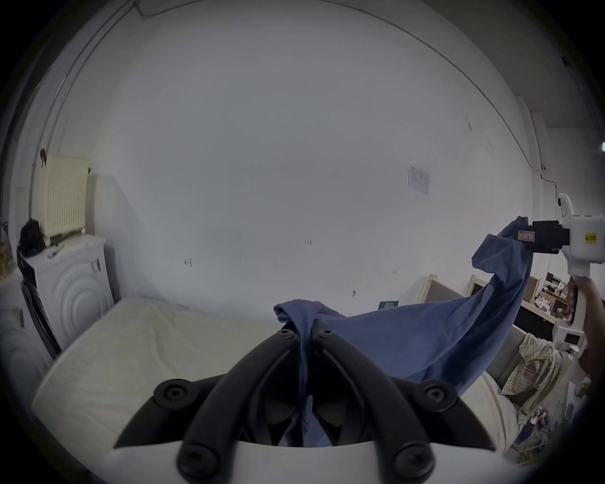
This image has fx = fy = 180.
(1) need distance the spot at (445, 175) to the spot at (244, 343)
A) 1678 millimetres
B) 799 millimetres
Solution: A)
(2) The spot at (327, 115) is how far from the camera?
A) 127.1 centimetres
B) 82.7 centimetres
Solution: B)
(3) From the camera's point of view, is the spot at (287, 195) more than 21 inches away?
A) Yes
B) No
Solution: A)
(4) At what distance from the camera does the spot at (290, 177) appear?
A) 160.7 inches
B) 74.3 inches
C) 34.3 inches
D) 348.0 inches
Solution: C)
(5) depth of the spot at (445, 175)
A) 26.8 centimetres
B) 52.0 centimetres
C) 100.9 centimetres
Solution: C)
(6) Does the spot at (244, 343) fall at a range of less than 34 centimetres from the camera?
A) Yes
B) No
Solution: B)
